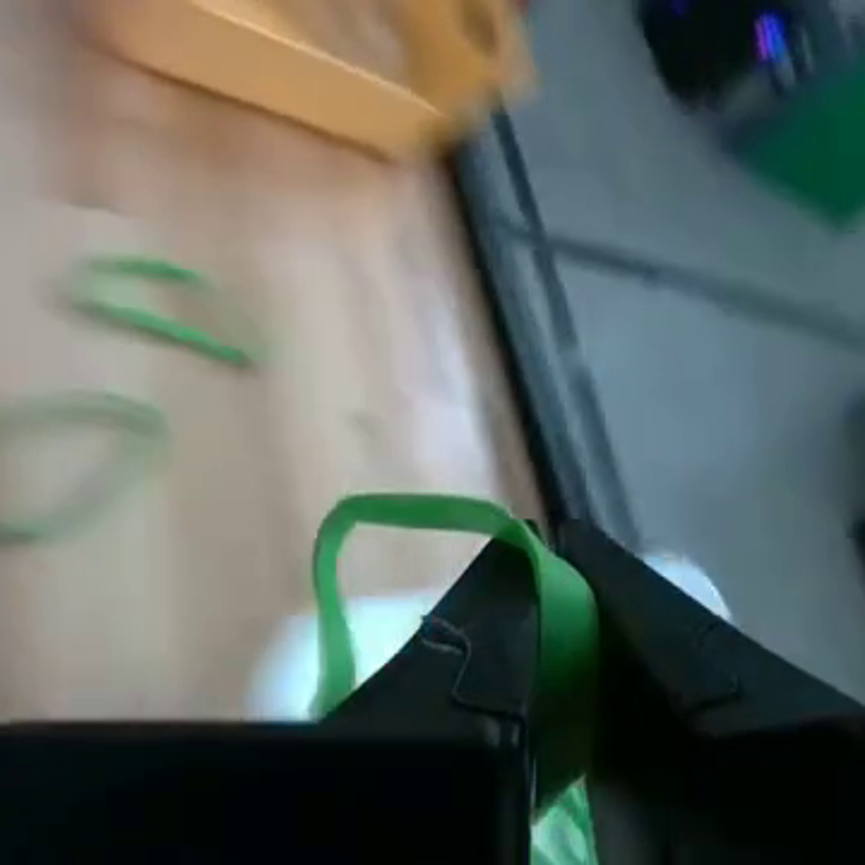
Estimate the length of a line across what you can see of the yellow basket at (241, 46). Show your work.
Real span ≈ 16.9 cm
Edges: (176, 79), (529, 79)
Span in pixels = 529 - 176 = 353 px
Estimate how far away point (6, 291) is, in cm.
26.8
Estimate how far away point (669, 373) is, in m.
2.15
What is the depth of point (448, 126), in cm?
40.5
